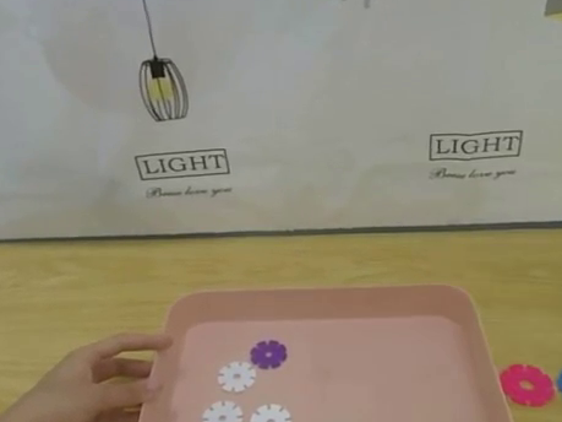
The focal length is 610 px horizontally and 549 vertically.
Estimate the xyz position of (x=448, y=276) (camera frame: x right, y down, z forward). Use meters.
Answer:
(0.166, 0.072, 0.612)

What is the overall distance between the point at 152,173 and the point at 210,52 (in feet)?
0.51

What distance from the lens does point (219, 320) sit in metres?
0.58

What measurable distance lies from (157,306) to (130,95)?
230 millimetres

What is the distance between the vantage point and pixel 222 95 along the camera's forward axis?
0.57 meters

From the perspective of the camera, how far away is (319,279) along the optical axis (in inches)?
24.60

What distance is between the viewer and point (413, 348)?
54.0cm

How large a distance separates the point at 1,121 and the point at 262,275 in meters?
0.31

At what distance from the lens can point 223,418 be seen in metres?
0.50

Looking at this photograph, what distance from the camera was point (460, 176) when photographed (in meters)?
0.62

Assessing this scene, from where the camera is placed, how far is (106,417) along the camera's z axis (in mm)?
483

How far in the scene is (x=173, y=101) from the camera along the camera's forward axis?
22.40 inches

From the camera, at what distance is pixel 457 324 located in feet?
1.82

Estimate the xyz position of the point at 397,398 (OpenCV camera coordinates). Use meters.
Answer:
(0.094, 0.167, 0.504)

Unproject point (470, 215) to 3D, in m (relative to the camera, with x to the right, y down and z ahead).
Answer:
(0.202, 0.004, 0.652)
